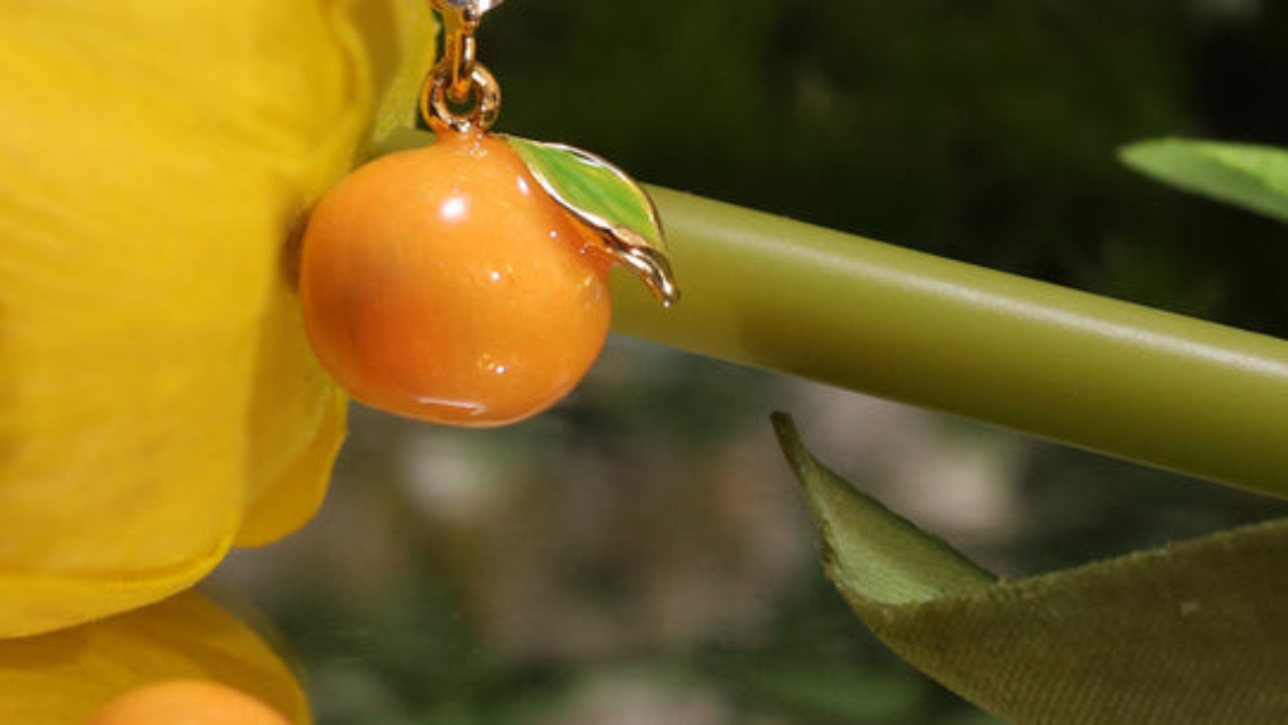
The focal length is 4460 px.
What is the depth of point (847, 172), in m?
0.209
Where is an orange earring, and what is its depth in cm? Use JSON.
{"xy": [468, 196], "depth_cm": 14.7}
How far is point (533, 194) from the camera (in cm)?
14.9
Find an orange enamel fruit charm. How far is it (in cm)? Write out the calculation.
Location: (451, 282)
Edge pixels: (304, 227), (604, 339)
Size in the image = sqrt((604 - 304)^2 + (339 - 227)^2) = 320 px
Actual size: about 1.0 cm
Distance from the camera = focal length * actual size / size in the image = 4460 * 1.0 / 320 = 13.9 cm
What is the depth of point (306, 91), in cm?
14.9
